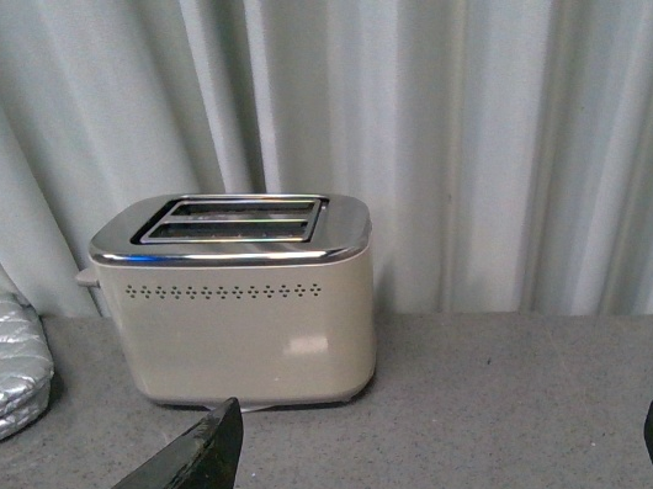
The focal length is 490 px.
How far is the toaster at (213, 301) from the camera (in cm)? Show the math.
Physical size ≈ 23.8 cm
Opposite edges: (109, 303), (372, 300)
Apparent size = √((372 - 109)² + (303 - 300)²) = 263 px
Distance = focal length · physical size / apparent size = 490 · 23.8 / 263 = 44.3 cm
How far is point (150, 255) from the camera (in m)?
0.41
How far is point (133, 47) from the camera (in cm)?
50.4
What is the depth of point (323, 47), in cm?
56.4
